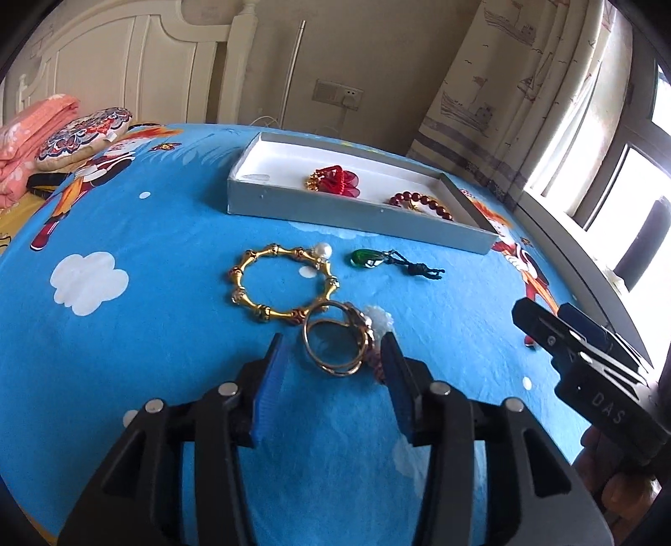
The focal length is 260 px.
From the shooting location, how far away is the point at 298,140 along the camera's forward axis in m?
0.324

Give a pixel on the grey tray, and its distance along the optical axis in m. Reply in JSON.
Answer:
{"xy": [336, 206], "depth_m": 0.217}

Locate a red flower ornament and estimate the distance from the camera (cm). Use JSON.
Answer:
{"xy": [336, 179], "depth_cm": 26.2}

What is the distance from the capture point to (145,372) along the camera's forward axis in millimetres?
105

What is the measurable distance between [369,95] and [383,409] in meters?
1.009

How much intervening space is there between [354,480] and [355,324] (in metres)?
0.087

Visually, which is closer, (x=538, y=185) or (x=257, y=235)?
(x=257, y=235)

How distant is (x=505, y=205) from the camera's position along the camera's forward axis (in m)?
0.505

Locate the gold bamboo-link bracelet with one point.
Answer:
(282, 286)

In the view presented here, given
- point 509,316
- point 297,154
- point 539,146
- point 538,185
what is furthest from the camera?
point 538,185

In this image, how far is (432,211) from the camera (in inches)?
12.34

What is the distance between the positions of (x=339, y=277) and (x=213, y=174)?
0.198 m

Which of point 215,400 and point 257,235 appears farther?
point 257,235

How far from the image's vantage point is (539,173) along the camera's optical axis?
49.5 cm

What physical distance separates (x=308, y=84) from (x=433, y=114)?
1.494ft

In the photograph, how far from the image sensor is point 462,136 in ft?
1.989

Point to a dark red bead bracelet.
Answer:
(420,204)

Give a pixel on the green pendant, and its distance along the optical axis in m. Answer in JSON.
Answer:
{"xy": [366, 257], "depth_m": 0.207}

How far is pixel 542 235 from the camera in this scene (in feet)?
1.315

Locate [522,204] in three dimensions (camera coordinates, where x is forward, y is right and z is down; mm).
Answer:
(454, 422, -163)

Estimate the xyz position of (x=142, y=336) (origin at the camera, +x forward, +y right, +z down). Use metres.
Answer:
(0.118, -0.112, 0.035)

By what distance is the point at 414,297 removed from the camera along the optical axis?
19.7 centimetres
